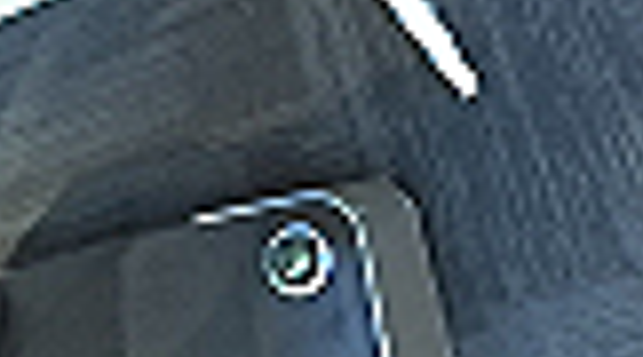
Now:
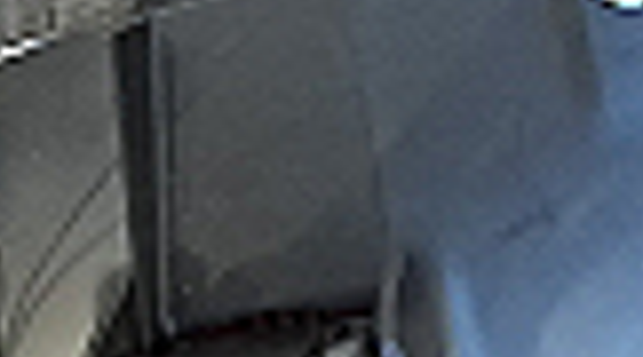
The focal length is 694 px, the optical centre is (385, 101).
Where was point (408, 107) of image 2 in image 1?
out of view
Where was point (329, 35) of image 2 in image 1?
[118, 304]
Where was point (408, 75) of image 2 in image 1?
[155, 345]
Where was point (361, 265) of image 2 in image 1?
out of view
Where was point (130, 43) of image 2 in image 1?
out of view
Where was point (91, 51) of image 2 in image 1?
out of view
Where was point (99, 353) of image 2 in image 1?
out of view
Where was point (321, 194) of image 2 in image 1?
out of view
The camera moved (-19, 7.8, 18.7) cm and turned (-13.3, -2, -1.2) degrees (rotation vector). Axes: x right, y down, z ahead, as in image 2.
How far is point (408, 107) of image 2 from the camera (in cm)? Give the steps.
In image 1: out of view, so can't triangulate
Depth by eye ≈ 43.2 cm
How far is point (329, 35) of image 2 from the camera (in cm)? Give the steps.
In image 1: (118, 304)
Lens distortion: small
Without the rotation = (118, 304) rotated by (13.3, 2, 1.2) degrees = (153, 131)
Disparity in x = 153 − 329 = -176 px
Pixels from centre = 153 − 385 = -232 px
Depth = (focal length × move right − pixels from centre × move ahead) ÷ disparity = (694 × (-19) − (-232) × 18.7) ÷ (-176) = (-13186 − (-4338.4)) ÷ (-176) = -8847.6 ÷ (-176) = 50.3 cm
